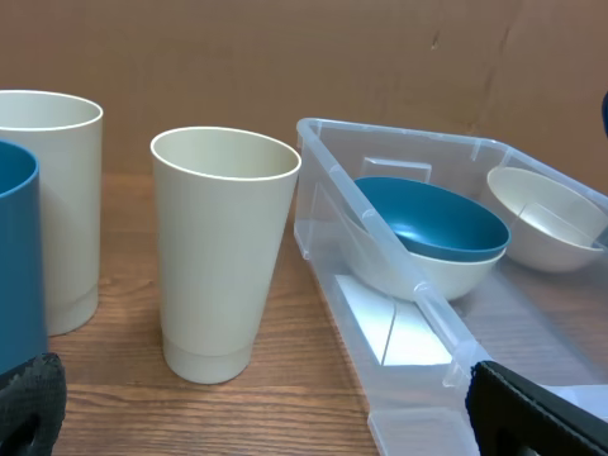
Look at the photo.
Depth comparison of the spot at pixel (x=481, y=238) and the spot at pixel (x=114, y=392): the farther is the spot at pixel (x=481, y=238).
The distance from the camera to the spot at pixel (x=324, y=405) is 300 mm.
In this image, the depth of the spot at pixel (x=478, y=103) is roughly 618 mm.
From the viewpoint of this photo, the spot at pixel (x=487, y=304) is 452 mm away.
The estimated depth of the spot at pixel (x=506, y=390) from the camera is 84 mm.
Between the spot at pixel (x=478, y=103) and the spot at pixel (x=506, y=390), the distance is 613 mm.
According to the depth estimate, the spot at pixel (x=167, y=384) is 287 mm from the camera.
